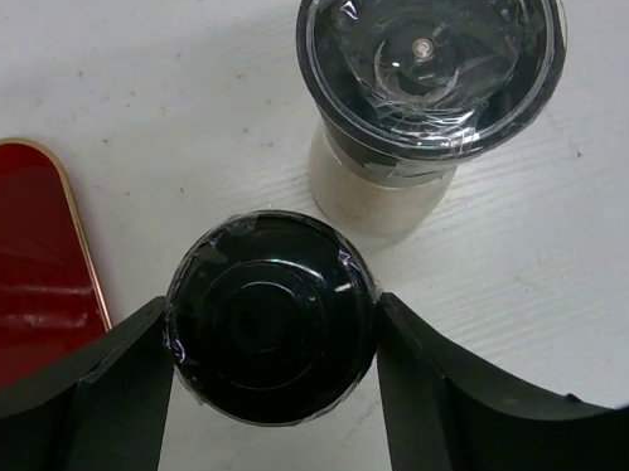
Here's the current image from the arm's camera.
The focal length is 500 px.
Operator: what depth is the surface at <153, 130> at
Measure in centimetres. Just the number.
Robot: 25.1
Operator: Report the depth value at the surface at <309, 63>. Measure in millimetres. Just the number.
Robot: 116
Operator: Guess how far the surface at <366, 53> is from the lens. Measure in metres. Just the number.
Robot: 0.115
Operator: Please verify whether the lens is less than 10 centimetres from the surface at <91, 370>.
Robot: Yes.
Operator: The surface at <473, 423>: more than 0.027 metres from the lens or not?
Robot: Yes.
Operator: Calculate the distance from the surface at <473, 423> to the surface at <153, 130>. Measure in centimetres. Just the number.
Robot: 22.9
